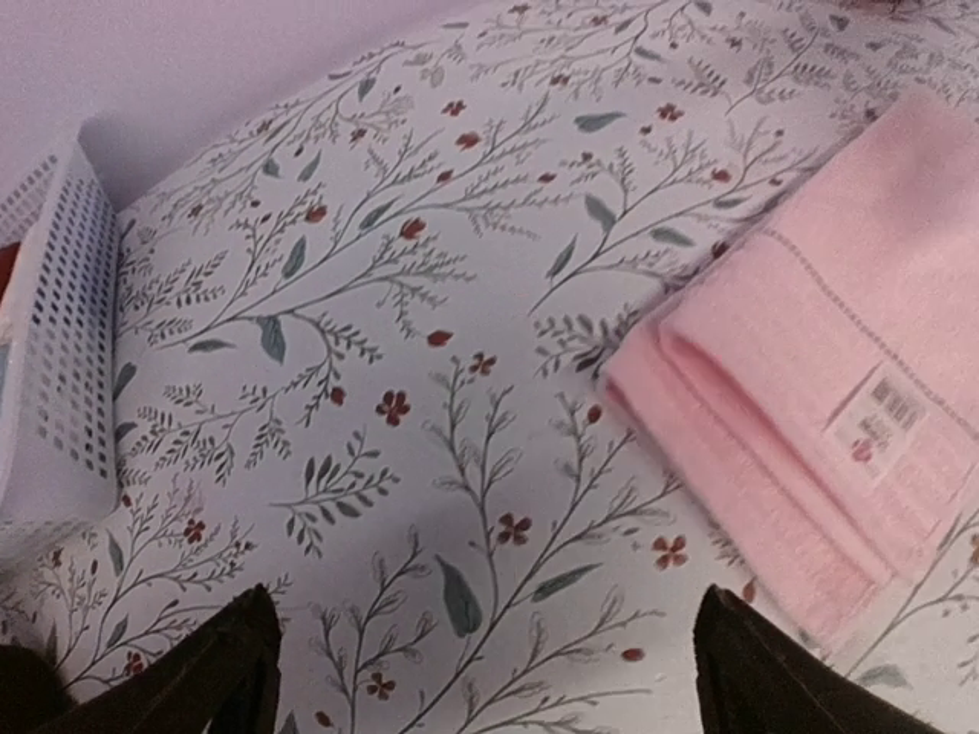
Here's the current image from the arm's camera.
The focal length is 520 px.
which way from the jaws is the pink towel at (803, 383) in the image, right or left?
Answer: Right
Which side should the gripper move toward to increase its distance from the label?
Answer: Left
